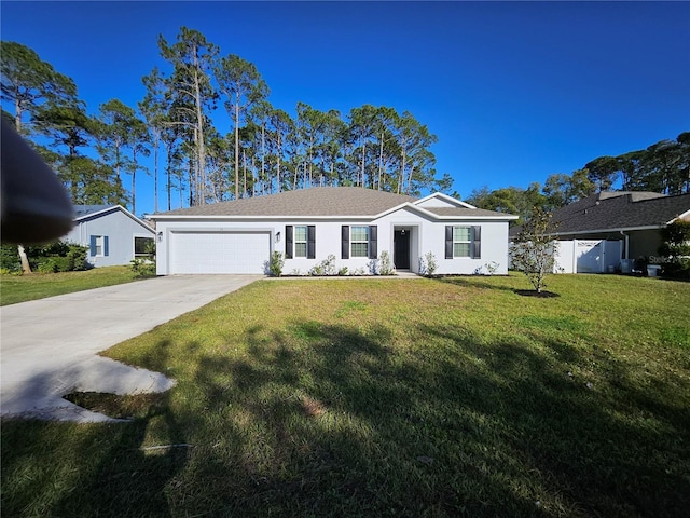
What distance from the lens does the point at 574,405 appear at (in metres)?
2.84

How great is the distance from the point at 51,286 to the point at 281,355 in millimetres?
10921

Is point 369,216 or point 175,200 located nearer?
point 369,216

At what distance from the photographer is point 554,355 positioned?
13.1 feet

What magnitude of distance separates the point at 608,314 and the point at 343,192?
14124mm

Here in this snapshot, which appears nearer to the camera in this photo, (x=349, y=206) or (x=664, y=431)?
(x=664, y=431)

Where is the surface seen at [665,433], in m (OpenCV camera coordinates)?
(2.56, 1.39, 2.45)

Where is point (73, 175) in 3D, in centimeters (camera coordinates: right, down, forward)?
(-2061, -635, 2336)

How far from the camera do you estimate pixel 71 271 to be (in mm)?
15617

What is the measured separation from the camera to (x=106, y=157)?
89.0 feet

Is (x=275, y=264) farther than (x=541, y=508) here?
Yes

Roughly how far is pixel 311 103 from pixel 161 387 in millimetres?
30894

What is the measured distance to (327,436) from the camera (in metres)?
2.39

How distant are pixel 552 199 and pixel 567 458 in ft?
140

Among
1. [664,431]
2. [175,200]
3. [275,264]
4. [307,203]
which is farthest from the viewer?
[175,200]

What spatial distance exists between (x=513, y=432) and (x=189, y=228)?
13736 mm

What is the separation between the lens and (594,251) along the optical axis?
15438 millimetres

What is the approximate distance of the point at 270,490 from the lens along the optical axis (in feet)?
6.30

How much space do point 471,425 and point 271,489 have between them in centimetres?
163

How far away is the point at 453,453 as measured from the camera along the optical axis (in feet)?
7.29

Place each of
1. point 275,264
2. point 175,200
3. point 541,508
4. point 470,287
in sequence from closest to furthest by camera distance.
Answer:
point 541,508 < point 470,287 < point 275,264 < point 175,200

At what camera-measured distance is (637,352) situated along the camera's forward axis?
4.09m

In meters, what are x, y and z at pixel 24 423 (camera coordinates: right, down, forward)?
(-2.64, 1.35, 2.53)
